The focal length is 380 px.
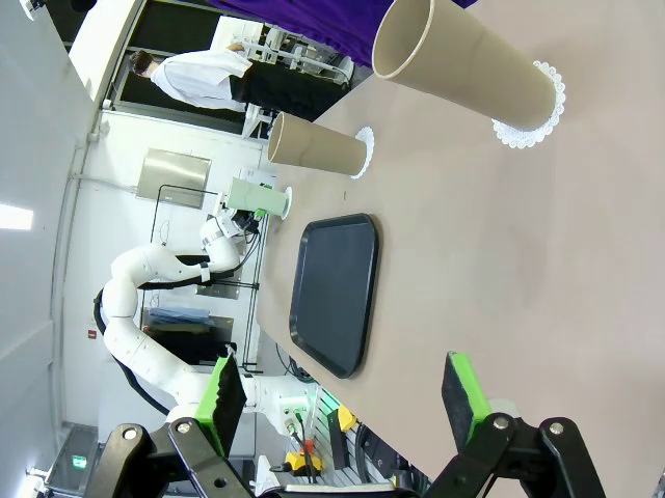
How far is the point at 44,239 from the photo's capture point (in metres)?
2.964

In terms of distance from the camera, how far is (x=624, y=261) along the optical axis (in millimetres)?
219

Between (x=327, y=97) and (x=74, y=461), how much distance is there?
4.568 metres

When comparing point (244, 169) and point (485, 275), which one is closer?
point (485, 275)

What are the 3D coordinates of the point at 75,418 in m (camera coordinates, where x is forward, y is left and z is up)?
(3.539, 3.249, -1.979)

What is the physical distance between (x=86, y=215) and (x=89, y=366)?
1796mm

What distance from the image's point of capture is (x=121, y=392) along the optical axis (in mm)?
3750

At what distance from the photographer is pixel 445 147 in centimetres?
43.7

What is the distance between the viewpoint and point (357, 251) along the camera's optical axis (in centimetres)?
60.3

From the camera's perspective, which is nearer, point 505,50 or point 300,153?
point 505,50

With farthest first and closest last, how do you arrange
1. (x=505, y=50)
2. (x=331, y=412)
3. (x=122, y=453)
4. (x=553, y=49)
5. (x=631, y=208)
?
(x=331, y=412) → (x=553, y=49) → (x=505, y=50) → (x=631, y=208) → (x=122, y=453)

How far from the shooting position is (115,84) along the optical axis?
3.783 m

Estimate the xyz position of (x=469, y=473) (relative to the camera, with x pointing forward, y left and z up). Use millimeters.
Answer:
(75, -31, -51)

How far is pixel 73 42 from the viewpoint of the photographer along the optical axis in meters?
3.240

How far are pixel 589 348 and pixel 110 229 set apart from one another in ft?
15.108

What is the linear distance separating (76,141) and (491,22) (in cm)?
441.9

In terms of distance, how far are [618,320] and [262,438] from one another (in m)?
4.713

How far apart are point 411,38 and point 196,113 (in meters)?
4.636

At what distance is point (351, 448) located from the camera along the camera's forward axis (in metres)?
0.808

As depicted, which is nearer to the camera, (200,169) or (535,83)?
(535,83)

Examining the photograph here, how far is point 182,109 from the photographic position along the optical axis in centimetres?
416.1

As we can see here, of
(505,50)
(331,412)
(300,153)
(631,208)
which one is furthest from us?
(331,412)

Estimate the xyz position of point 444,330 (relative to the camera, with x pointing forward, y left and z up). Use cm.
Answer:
(39.7, -11.5, -7.9)
